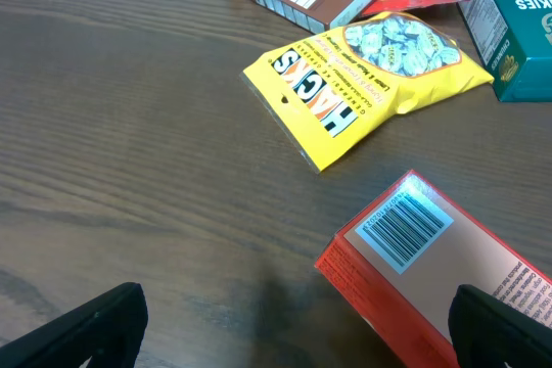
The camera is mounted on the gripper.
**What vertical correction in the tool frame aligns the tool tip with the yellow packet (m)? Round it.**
0.04 up

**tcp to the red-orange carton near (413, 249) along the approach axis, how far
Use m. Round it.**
0.05

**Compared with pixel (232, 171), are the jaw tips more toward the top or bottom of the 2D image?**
bottom

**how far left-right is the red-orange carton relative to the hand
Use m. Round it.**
0.06 right

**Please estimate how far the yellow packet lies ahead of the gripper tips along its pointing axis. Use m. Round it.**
0.18

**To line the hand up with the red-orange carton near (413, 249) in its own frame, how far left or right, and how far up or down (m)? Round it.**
0.06 right, 0.02 down

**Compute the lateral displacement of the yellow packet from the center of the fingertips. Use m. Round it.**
0.06 right

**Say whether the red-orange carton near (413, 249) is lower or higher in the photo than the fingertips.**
higher

